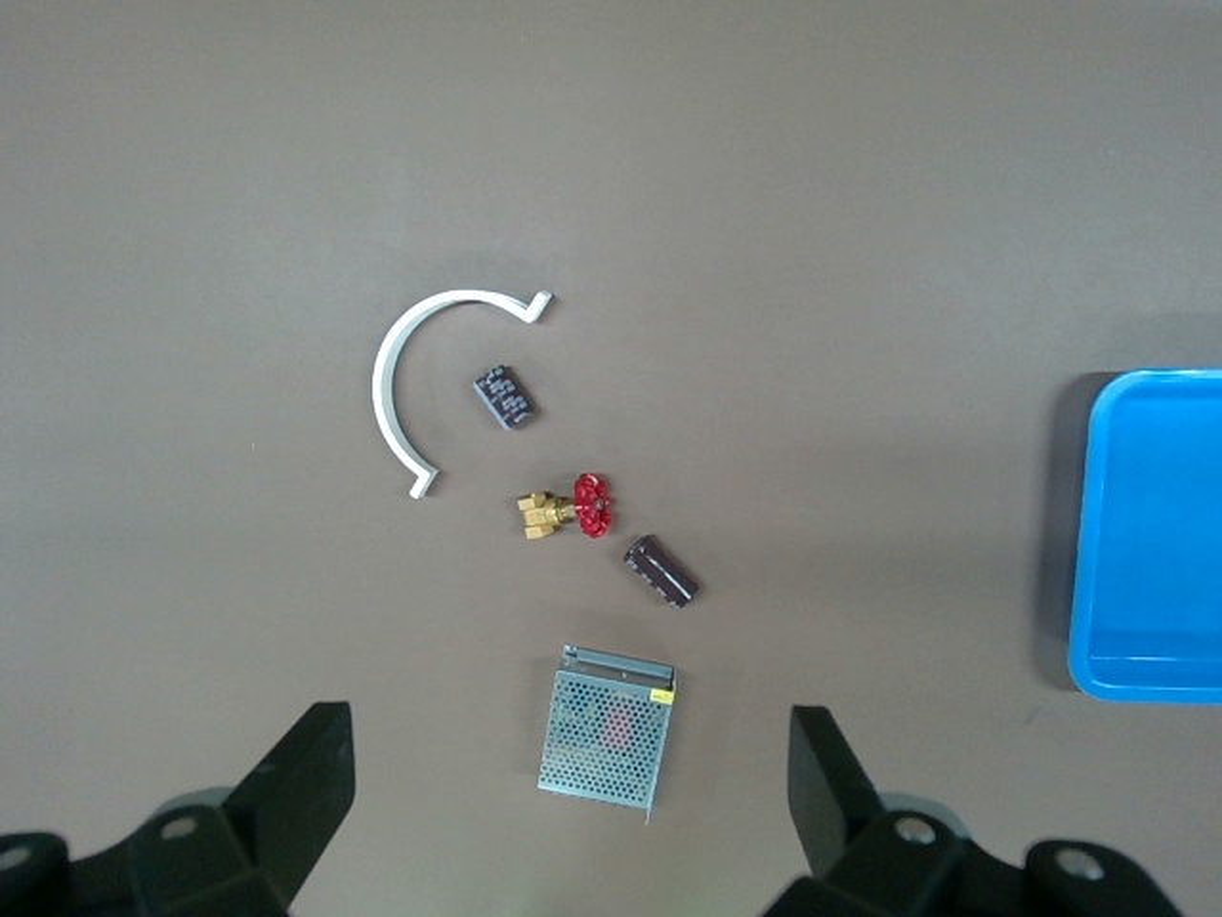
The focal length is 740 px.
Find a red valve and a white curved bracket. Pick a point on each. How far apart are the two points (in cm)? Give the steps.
Red valve: pixel (592, 501), depth: about 58.0 cm
White curved bracket: pixel (392, 344), depth: about 59.7 cm
Gap in the image plane: about 20.5 cm
Depth gap = 59.7 - 58.0 = 1.7 cm
Distance = sqrt(gap in the image plane^2 + depth gap^2) = sqrt(20.5^2 + 1.7^2) = 20.6 cm
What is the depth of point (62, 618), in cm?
67.3
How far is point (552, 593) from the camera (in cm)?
63.9
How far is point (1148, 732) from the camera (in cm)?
62.0
